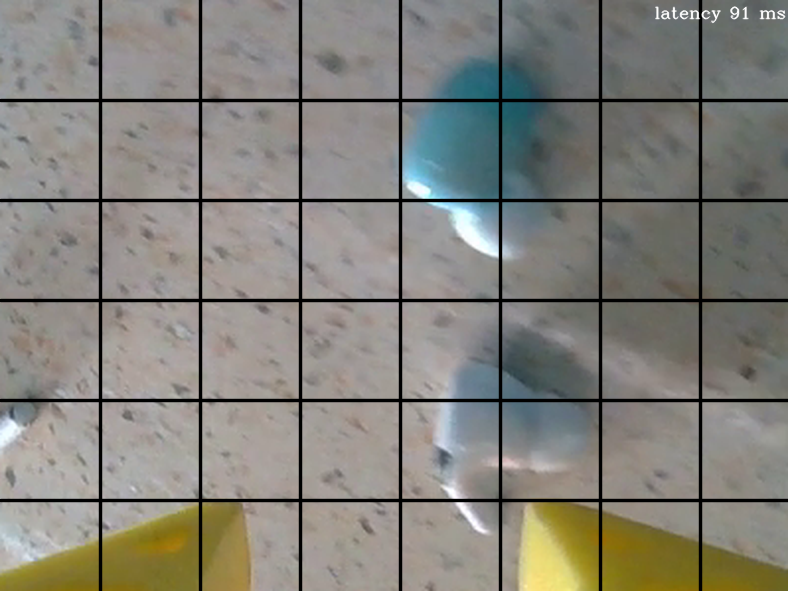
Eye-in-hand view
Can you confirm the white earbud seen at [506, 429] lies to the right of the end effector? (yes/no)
yes
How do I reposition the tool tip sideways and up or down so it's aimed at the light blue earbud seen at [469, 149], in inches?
right 0.4in / up 1.5in
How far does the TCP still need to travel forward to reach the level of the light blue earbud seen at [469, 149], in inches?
about 1.2in
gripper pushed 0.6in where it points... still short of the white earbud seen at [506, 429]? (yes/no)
yes
